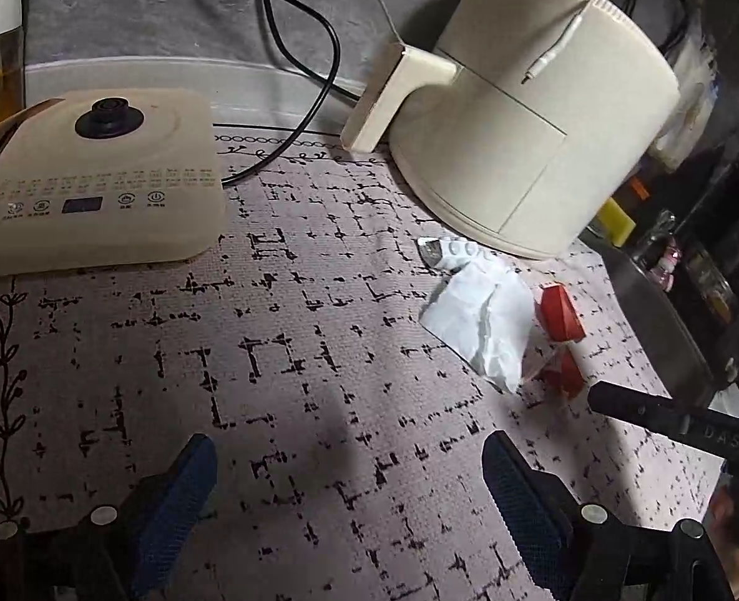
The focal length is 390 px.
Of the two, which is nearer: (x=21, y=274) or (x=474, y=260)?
(x=21, y=274)

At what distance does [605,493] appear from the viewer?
0.710ft

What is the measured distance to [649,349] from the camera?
0.408 metres

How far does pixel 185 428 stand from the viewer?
14.6 centimetres

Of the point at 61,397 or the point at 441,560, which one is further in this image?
the point at 441,560

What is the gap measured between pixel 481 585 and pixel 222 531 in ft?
0.418

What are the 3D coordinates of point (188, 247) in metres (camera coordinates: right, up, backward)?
(-0.094, 0.029, -0.184)

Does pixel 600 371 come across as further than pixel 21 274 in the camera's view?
Yes

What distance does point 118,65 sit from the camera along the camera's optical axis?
0.857 feet

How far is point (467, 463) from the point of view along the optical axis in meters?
0.191

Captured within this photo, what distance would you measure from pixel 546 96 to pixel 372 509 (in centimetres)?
29.0

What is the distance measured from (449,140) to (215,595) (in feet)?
1.112

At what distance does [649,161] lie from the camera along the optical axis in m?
0.619

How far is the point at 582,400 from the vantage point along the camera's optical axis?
0.885 ft

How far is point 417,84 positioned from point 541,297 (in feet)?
0.691

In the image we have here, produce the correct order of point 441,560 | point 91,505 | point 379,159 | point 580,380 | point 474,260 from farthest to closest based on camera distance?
point 379,159
point 474,260
point 580,380
point 441,560
point 91,505

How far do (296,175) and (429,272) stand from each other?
13.6 cm

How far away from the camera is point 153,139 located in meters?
0.225

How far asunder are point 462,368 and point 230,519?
0.165 metres

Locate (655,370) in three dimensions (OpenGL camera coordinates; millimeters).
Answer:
(363, -77, -379)

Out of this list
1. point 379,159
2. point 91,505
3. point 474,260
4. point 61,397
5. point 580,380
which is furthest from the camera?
point 379,159

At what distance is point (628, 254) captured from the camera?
24.69 inches

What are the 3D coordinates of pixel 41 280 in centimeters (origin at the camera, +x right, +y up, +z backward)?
(-17.9, 1.6, -15.4)
